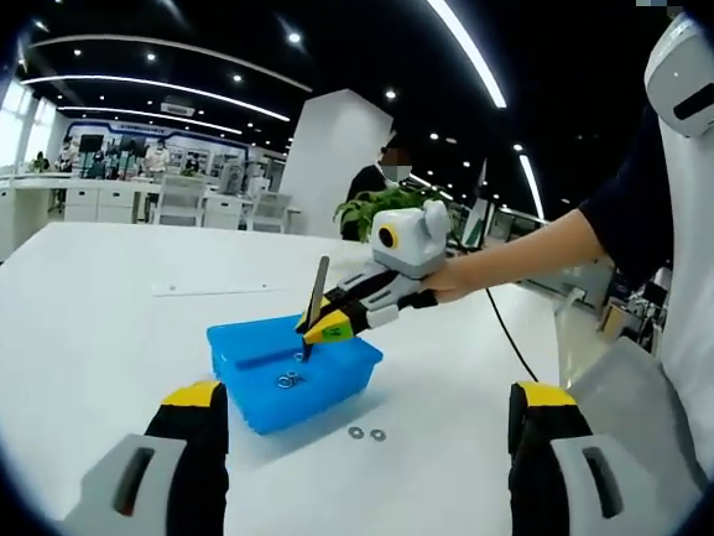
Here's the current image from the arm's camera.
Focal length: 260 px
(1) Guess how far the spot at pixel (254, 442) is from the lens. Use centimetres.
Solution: 17.9 centimetres
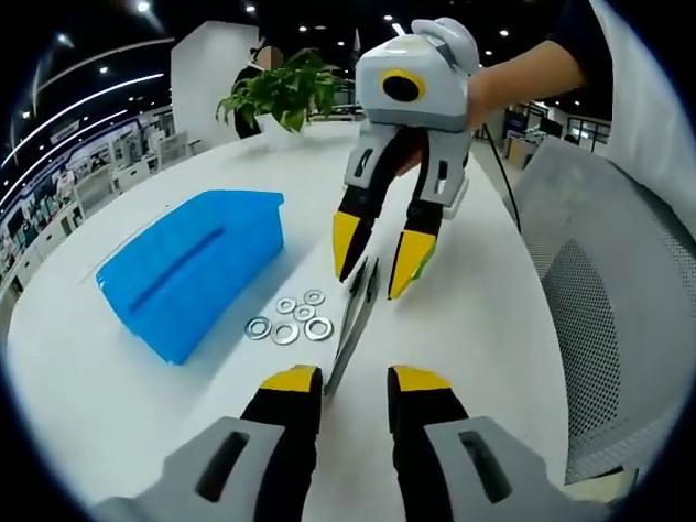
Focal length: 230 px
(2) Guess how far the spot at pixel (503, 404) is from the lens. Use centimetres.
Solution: 9.6 centimetres
